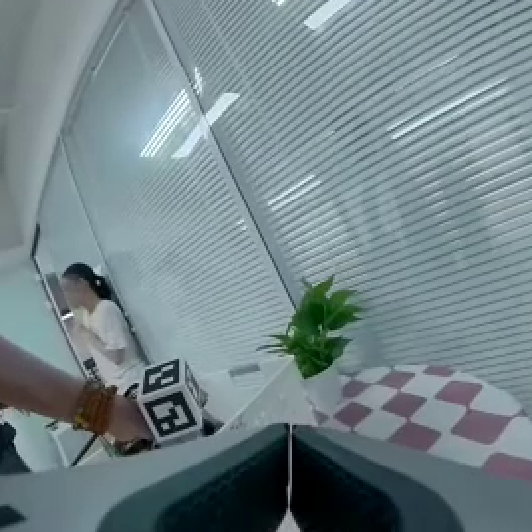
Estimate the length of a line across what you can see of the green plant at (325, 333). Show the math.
Real size ≈ 14.7 cm
Opposite edges: (295, 312), (346, 347)
Size in the image = √((346 - 295)² + (347 - 312)²) = 62 px
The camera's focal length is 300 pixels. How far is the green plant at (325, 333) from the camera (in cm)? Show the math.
Distance = focal length × real size / size in the image = 300 × 14.7 / 62 = 71.1 cm
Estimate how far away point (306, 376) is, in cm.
67.7
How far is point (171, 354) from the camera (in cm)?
139.3
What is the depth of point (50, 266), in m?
2.41
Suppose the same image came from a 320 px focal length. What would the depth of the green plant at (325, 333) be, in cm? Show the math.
Distance = focal length × real size / size in the image = 320 × 14.7 / 62 = 75.9 cm
